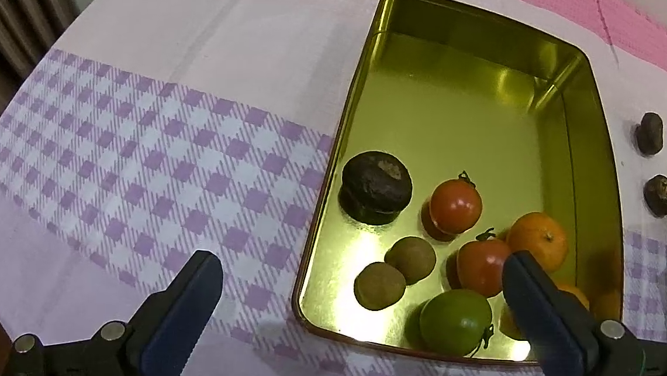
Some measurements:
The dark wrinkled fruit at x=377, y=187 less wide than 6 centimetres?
Yes
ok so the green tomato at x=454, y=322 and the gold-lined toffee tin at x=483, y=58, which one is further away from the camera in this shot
the gold-lined toffee tin
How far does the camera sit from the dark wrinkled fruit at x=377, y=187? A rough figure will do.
Roughly 18 centimetres.
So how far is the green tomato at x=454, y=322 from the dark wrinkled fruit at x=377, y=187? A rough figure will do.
Roughly 8 centimetres.
